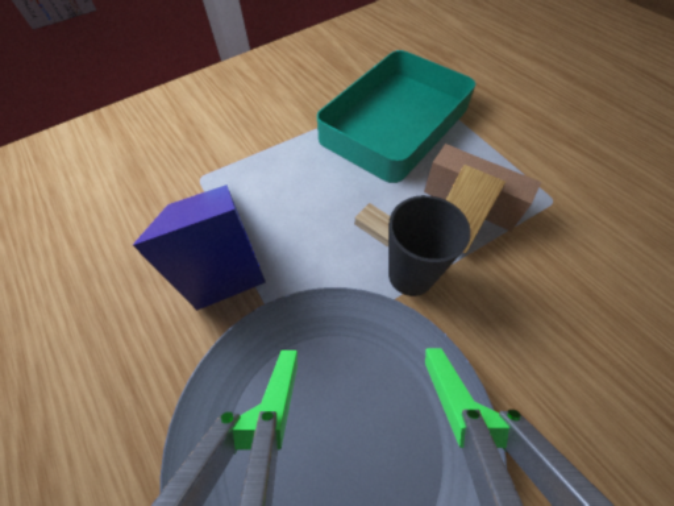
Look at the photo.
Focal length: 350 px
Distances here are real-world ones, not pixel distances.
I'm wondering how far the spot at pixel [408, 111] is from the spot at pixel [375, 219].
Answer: About 21.6 centimetres.
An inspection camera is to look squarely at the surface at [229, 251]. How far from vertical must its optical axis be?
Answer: About 90 deg.
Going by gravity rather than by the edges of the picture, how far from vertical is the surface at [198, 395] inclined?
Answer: About 62 deg.
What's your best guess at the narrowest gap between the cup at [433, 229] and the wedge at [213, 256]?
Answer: About 12.4 centimetres.
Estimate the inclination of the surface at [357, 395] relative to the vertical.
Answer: About 90 deg.
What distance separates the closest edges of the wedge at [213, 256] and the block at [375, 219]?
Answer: About 12.1 centimetres.
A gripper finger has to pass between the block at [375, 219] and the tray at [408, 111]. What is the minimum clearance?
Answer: About 5.2 centimetres.
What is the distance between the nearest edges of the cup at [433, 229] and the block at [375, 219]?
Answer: About 1.7 centimetres.
